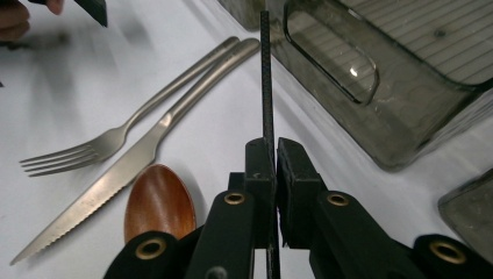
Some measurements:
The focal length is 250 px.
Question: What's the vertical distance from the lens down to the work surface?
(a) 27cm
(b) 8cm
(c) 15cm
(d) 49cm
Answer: c

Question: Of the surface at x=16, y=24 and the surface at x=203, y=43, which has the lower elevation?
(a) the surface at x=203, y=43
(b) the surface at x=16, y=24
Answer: a

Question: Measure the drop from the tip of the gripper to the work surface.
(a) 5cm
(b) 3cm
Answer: a

